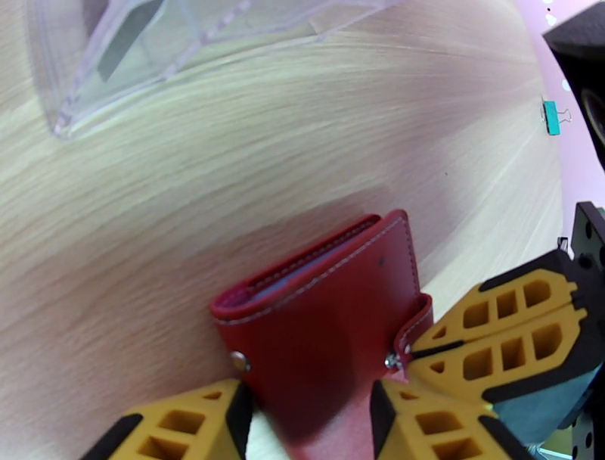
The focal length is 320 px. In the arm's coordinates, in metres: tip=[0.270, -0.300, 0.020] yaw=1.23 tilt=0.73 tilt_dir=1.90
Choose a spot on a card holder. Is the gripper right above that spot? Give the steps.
Card holder: at (326, 318)
Where the gripper would land: (312, 392)
Gap right in the picture ≈ 0.003 m
Gap up in the picture ≈ 0.025 m
Picture right, in the arm's axes = (cos(yaw), sin(yaw)) = (cos(1.23), sin(1.23)) = (0.334, 0.942)
Picture up, in the arm's axes = (-sin(yaw), cos(yaw)) = (-0.942, 0.334)
Move = gap right * picture right + gap up * picture up = 0.003 * (0.334, 0.942) + 0.025 * (-0.942, 0.334) = (-0.023, 0.011) m
Target = tip + move = (0.270, -0.300) + (-0.023, 0.011) = (0.247, -0.289) m
Distance to move = sqrt((-0.023)^2 + 0.011^2) = 0.025 m
Lined up (within 0.02 m)? 0.025 >= 0.02, so no
